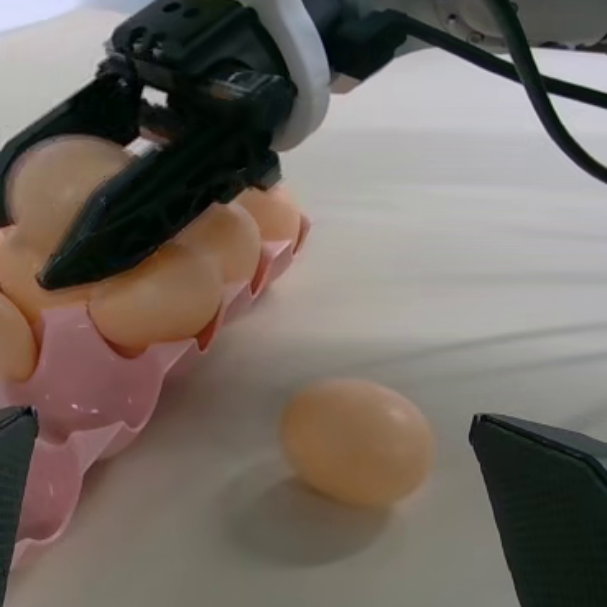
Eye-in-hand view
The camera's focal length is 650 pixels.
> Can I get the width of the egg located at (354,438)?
Roughly 45 mm
